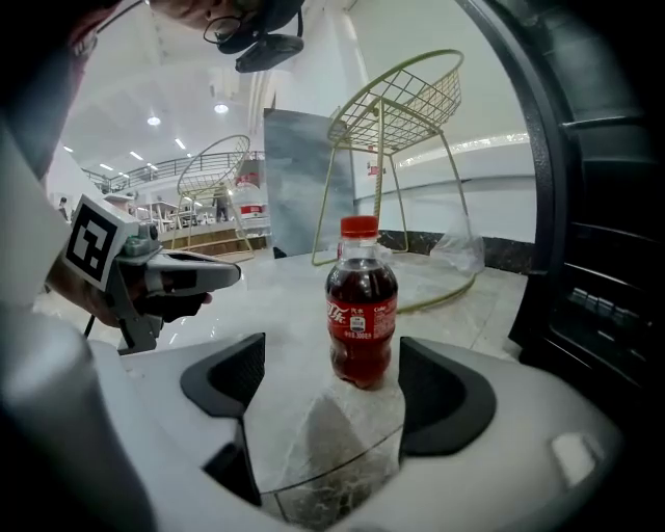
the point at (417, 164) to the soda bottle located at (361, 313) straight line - 72.1 cm
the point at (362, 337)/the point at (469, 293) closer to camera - the point at (362, 337)
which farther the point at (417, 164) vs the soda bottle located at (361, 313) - the point at (417, 164)
